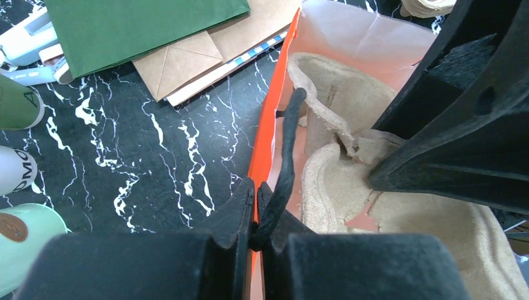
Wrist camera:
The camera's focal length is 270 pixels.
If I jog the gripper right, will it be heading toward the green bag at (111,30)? no
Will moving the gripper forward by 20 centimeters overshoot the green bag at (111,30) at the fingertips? no
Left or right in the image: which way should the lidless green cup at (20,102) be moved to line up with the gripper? right
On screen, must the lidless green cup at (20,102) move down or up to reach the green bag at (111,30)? up
